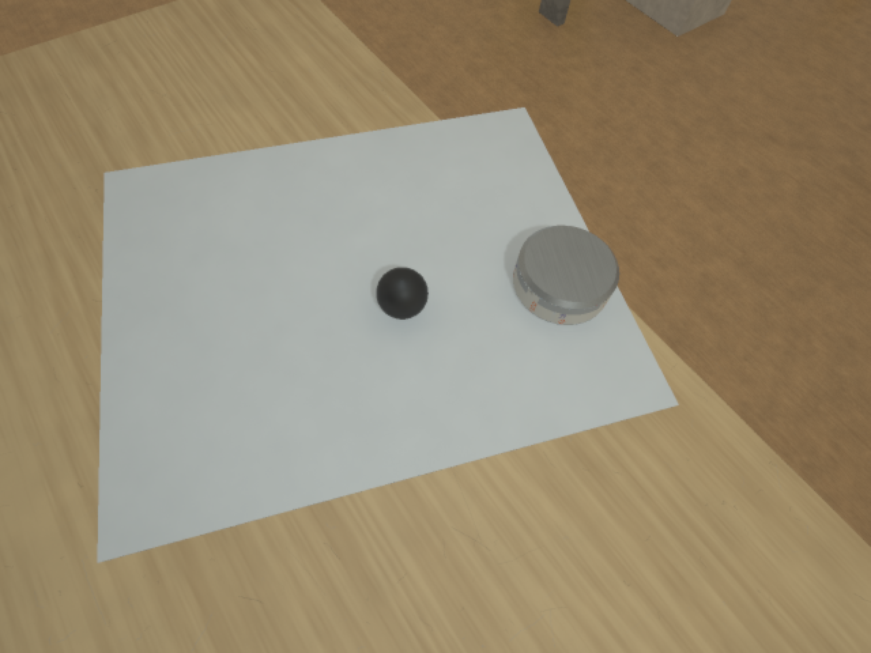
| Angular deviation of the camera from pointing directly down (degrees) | 29 |
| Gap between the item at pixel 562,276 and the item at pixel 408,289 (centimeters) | 8 |
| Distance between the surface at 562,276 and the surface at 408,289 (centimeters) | 13 |
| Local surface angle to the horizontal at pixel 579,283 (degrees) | 0 |
